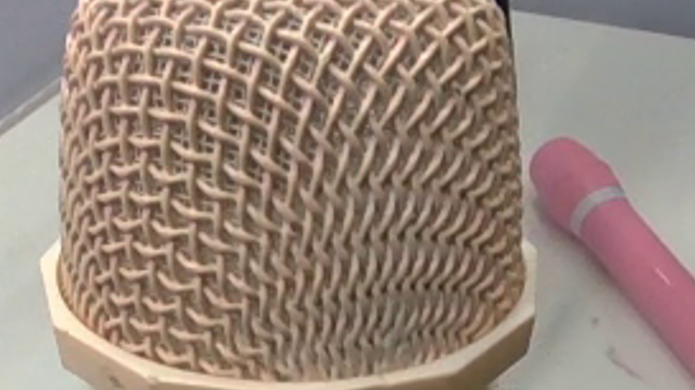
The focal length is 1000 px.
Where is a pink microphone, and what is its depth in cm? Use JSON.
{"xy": [579, 187], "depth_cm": 60.4}
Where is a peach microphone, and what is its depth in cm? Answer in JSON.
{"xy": [288, 271], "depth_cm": 8.4}
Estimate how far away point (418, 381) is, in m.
0.088
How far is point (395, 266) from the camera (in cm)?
8.6
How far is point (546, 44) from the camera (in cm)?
79.5
